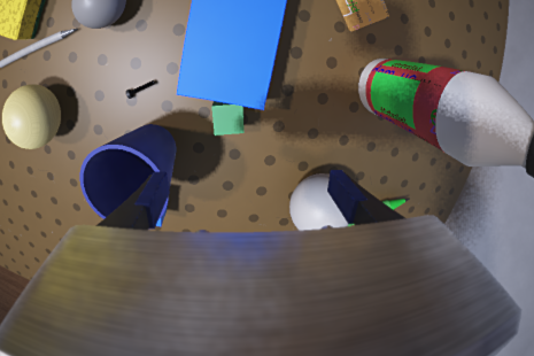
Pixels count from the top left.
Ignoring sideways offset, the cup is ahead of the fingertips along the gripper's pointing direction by 0.102 m.
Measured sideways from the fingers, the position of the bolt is 0.096 m to the left.
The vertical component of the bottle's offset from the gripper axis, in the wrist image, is 0.042 m up.
